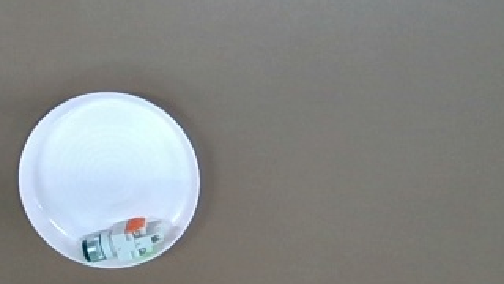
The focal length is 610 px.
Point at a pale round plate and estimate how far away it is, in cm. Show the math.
Position in the image: (106, 160)
Opposite edges: (19, 179), (199, 179)
Span in the image = 199 - 19 = 180 px
Actual span ≈ 18.4 cm
Distance from the camera = focal length · actual span / span in the image = 610 · 18.4 / 180 = 62.4 cm
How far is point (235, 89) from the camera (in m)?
0.616
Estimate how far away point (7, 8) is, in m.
0.614
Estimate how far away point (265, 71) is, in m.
0.612
